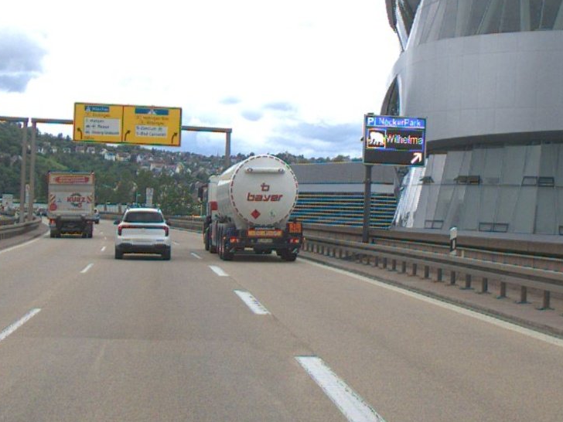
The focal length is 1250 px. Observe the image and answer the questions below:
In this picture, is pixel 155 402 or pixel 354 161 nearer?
pixel 155 402

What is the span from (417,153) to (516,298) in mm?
19987

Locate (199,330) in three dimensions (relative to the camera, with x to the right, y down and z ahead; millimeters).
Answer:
(-1082, 1513, 16515)

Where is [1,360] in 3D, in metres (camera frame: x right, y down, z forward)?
(-2.87, 1.46, 12.70)

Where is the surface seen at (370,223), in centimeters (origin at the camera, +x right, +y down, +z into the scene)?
(297, 41, 4245)

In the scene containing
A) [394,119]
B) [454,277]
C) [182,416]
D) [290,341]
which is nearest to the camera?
[182,416]

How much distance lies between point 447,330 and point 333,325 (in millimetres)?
1632

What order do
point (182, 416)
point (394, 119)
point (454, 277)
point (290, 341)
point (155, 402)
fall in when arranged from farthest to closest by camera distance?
point (394, 119) → point (454, 277) → point (290, 341) → point (155, 402) → point (182, 416)

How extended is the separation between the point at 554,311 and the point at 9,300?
9.06 metres

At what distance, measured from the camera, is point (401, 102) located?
42.1m

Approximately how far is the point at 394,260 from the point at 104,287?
11317 mm

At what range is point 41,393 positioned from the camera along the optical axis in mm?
10450

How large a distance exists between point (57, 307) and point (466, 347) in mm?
7454

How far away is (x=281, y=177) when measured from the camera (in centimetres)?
4034

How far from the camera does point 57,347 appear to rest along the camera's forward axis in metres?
14.2

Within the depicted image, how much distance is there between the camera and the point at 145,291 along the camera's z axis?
79.4 feet

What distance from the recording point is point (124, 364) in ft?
41.6

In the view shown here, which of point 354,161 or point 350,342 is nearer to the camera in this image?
point 350,342

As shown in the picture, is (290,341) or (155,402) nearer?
(155,402)

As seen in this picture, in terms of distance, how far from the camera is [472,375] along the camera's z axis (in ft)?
40.3

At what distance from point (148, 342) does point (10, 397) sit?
15.3 ft

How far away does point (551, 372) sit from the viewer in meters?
12.7

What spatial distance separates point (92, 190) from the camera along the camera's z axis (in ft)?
225
